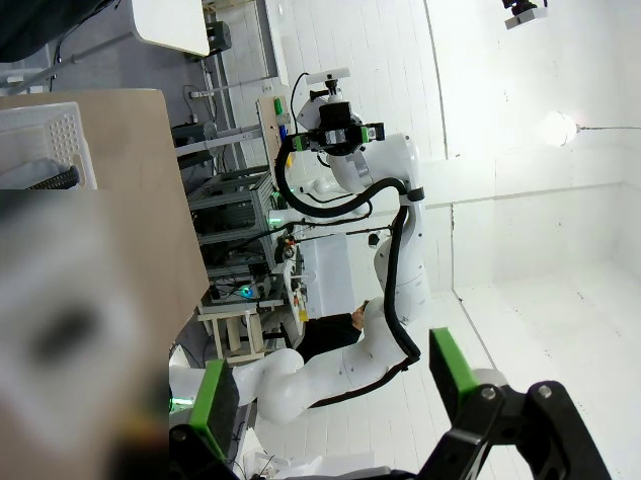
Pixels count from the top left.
In the depth comparison of the spot at pixel column 270, row 30 and the basket located at column 43, row 135, the closer one is the basket located at column 43, row 135.
Relative to the camera, the spot at pixel column 240, row 27 sits at a depth of 3.72 m.
The z-distance from the camera to the spot at pixel column 276, row 134 is 2.58 m.
The distance between the lens and the spot at pixel column 549, row 339 is 3.48 m.
The spot at pixel column 564, row 113 and the spot at pixel column 304, row 282 differ in depth, and the closer of them is the spot at pixel column 304, row 282.
The spot at pixel column 597, row 259 sits 4.53 m from the camera.
